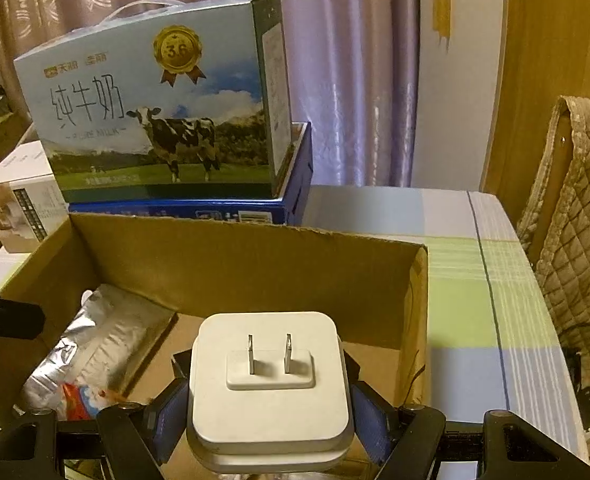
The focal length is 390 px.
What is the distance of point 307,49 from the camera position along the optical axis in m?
1.227

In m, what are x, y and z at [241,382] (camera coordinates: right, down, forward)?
(-0.016, 0.042, 0.111)

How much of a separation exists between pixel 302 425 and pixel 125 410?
0.049m

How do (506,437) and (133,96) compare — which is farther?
(133,96)

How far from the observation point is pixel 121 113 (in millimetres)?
355

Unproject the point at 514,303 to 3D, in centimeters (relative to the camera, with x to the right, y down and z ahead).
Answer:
(24.5, 6.2, 38.8)

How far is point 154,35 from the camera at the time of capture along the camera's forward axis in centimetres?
30.2

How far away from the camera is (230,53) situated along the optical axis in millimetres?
309

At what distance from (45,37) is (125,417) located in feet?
5.786

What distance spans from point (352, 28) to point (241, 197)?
1017 millimetres

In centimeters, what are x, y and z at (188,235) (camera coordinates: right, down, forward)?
(-8.8, -0.5, 32.5)

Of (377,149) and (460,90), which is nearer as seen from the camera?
(460,90)

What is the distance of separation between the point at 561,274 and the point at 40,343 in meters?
0.680

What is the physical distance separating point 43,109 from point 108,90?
3.63 inches

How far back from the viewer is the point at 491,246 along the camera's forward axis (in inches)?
18.23

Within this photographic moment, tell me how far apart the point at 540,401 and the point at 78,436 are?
36.8 cm

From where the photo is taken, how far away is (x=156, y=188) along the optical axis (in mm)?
408

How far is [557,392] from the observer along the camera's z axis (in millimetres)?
296

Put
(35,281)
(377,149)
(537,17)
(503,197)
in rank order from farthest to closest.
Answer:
(377,149)
(503,197)
(537,17)
(35,281)

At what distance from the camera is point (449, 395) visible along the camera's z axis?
1.023 feet

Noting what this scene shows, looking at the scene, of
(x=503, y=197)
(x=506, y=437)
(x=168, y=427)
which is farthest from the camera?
(x=503, y=197)

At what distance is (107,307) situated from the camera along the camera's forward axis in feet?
1.140

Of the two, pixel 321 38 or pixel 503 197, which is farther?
pixel 321 38
